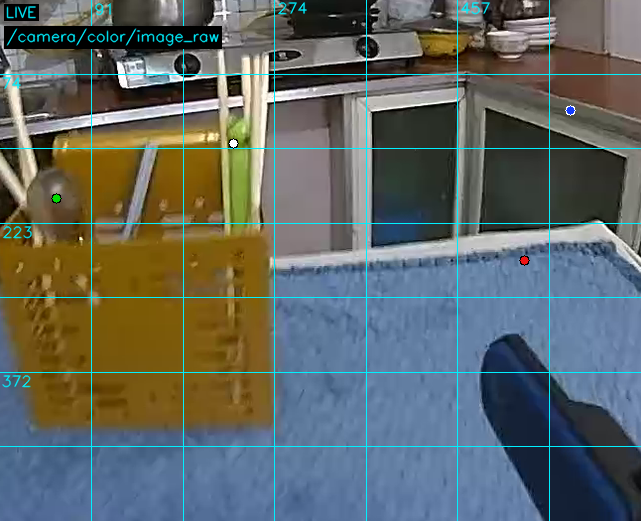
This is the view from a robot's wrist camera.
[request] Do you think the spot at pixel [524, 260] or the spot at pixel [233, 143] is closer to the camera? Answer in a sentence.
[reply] Comparing the spot at pixel [524, 260] with the spot at pixel [233, 143], the nearer to the camera is the spot at pixel [233, 143].
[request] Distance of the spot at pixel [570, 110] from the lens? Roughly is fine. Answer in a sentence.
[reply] The camera sees the spot at pixel [570, 110] at a depth of 1.09 m.
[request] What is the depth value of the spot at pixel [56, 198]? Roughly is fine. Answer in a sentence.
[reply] The distance between the camera and the spot at pixel [56, 198] comes out to 0.35 m.
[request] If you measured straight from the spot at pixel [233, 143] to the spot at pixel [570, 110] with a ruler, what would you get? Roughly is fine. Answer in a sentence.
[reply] Between the spot at pixel [233, 143] and the spot at pixel [570, 110], the distance is 0.93 m.
